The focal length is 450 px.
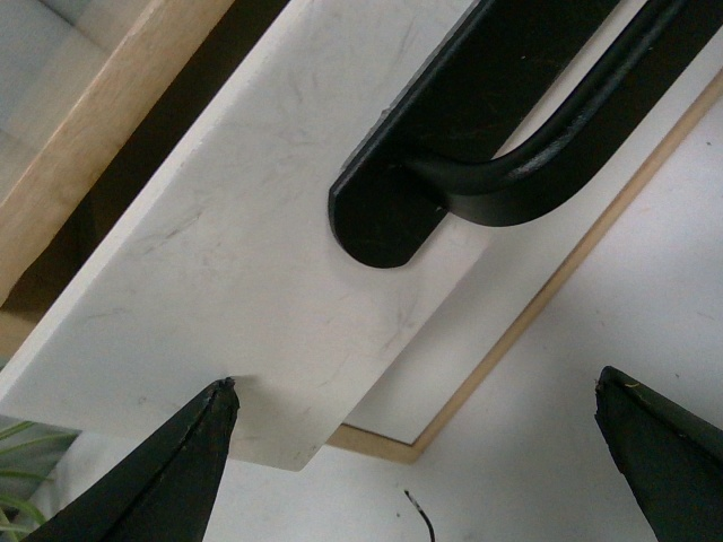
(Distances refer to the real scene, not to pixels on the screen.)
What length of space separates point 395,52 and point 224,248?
5.0 cm

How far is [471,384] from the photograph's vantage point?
0.232m

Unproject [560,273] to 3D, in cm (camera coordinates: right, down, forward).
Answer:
(10.1, -0.2, 22.7)

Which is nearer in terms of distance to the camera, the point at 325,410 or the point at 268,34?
the point at 268,34

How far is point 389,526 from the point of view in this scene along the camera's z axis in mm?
233

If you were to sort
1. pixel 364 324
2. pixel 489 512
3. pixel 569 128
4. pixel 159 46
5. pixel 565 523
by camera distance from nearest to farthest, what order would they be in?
1. pixel 569 128
2. pixel 159 46
3. pixel 364 324
4. pixel 565 523
5. pixel 489 512

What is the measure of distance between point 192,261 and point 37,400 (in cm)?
4.3

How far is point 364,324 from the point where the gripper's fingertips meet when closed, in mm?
17

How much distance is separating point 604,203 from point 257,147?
19.4cm

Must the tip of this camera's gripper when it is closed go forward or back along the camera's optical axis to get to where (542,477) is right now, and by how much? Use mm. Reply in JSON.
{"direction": "forward", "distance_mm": 98}

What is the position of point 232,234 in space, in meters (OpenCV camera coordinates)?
(-0.025, -0.009, 0.089)

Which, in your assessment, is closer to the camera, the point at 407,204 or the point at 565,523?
the point at 407,204

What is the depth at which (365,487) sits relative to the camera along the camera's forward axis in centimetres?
25.2

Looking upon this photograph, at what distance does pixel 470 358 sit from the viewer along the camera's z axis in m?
0.220

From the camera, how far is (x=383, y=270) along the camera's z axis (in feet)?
0.352

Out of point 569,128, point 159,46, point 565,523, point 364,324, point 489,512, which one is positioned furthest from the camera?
point 489,512

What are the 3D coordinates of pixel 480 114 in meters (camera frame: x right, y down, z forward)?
(0.025, -0.034, 0.095)

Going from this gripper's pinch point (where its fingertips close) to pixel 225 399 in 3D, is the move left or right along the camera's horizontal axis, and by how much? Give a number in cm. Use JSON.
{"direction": "left", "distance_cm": 3.6}

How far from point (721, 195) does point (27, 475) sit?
2.016 ft

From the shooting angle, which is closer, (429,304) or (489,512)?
(429,304)

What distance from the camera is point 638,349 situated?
0.198 m

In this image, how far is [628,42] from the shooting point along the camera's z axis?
2.68 inches

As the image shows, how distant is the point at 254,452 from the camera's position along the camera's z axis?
0.396ft

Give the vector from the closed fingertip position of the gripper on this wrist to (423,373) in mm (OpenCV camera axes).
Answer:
(19, 22, 104)

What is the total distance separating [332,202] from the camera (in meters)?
0.092

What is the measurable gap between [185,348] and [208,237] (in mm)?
26

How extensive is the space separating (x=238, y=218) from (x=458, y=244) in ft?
0.178
